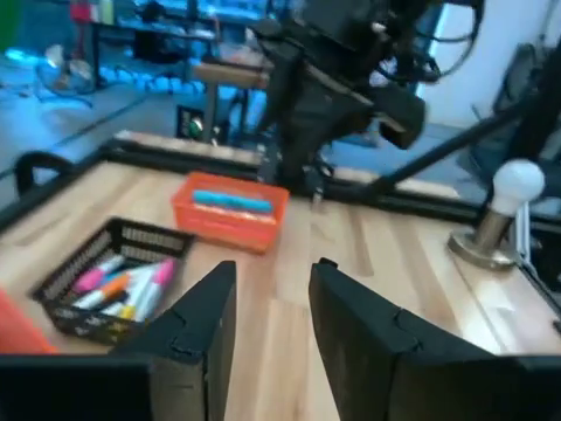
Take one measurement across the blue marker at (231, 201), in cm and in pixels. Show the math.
True span ≈ 12.1 cm
Edges: (192, 195), (271, 208)
Apparent span = √((271 − 192)² + (208 − 195)²) = 80 px
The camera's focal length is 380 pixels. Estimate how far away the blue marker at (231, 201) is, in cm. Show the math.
Distance = focal length × true span / apparent span = 380 × 12.1 / 80 = 57.5 cm
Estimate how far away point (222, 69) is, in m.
1.932
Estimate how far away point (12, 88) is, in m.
3.985
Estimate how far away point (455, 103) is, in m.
3.553
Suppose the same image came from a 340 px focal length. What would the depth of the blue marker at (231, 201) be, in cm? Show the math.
Distance = focal length × true span / apparent span = 340 × 12.1 / 80 = 51.4 cm
